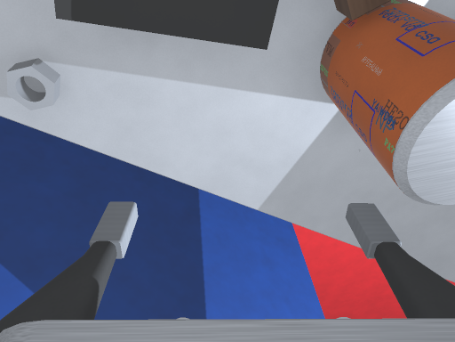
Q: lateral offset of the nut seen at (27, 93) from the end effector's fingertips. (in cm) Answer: Left: 12.9 centimetres
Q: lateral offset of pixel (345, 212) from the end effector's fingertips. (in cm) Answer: Right: 10.7 centimetres
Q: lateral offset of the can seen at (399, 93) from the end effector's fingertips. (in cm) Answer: Right: 6.9 centimetres
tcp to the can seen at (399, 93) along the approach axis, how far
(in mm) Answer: 34 millimetres
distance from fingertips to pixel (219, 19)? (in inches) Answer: 3.8 inches
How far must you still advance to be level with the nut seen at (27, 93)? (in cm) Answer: 10.5 centimetres
